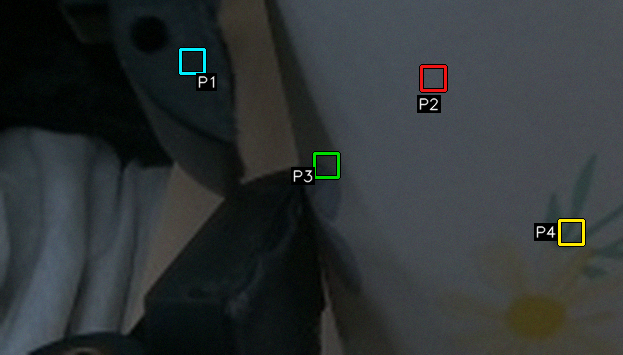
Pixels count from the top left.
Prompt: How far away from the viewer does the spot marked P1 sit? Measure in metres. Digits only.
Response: 0.080

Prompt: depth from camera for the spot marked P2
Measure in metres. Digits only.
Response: 0.062

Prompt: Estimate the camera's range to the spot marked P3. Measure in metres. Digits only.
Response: 0.077

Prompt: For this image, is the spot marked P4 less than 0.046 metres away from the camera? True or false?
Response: false

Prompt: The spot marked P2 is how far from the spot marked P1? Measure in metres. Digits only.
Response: 0.029

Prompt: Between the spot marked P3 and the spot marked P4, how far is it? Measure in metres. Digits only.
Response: 0.026

